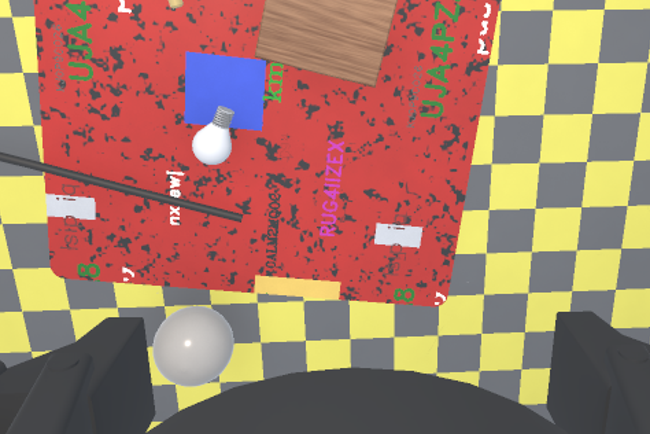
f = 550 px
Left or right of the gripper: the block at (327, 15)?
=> Looks like left.
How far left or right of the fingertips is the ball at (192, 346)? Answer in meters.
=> Something like 0.110 m left.
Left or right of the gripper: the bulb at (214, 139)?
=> Should be left.
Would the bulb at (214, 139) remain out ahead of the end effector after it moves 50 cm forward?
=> No.
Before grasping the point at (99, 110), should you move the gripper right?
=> No.
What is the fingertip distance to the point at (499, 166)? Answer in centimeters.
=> Roughly 31.4 cm.
